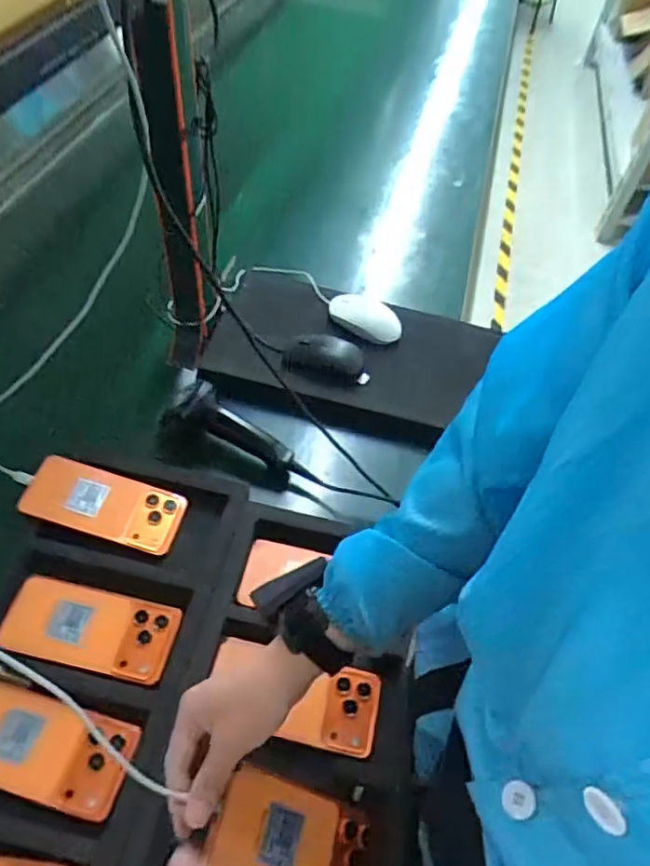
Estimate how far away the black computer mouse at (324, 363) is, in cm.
80.4
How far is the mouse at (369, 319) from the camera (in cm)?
85.5
